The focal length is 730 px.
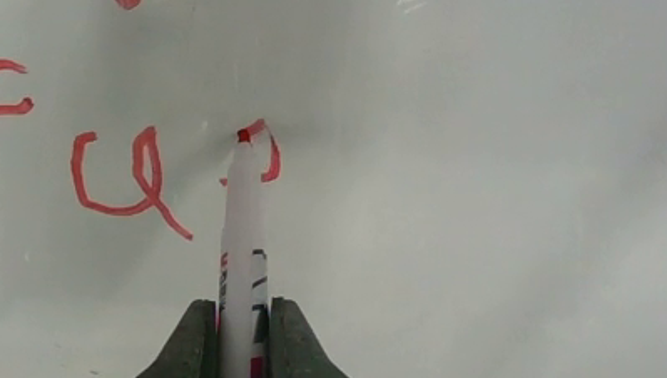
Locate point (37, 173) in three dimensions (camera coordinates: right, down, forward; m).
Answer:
(-0.080, -0.004, 0.188)

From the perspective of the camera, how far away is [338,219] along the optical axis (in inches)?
8.15

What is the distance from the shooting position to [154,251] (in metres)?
0.211

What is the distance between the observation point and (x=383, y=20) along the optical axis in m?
0.167

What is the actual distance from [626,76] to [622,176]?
3.3 cm

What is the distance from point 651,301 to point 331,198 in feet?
0.374

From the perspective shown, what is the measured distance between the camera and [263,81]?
17.4 cm

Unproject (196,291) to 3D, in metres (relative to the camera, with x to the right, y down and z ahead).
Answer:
(-0.044, 0.032, 0.223)

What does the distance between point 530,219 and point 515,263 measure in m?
0.018

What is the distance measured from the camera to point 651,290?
0.776ft

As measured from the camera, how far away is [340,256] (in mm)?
217

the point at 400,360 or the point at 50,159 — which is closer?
the point at 50,159

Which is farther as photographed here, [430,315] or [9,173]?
[430,315]

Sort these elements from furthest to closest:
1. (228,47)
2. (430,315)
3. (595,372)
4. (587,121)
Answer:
1. (595,372)
2. (430,315)
3. (587,121)
4. (228,47)

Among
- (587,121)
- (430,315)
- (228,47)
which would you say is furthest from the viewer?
(430,315)

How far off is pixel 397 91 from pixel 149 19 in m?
0.061

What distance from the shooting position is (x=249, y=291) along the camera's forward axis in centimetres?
13.2

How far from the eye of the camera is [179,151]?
18.6 cm

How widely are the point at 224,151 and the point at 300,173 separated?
21 mm

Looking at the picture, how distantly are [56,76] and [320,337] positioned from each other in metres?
0.124

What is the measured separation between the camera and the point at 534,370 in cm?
26.4

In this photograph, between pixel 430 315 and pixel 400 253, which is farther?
pixel 430 315

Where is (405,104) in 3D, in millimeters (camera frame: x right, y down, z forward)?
(17, -20, 182)
